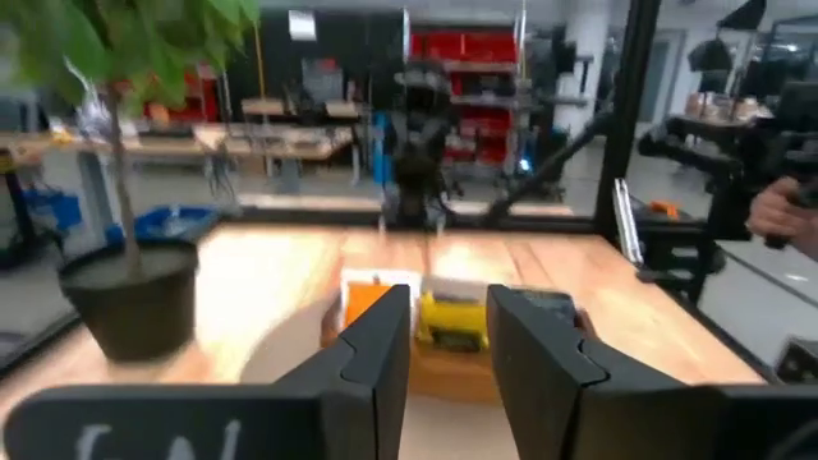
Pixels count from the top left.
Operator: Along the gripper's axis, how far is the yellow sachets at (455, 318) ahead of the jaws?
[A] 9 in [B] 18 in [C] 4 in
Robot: [A]
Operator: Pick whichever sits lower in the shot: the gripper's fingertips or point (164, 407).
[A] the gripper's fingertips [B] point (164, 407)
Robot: [B]
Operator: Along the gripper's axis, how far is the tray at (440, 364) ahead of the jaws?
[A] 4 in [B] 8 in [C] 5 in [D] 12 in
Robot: [B]
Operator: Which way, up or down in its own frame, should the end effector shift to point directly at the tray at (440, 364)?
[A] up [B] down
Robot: [B]
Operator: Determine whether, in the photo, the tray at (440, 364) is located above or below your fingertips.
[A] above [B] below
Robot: [B]
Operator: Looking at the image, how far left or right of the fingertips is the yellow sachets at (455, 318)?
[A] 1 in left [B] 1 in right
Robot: [B]
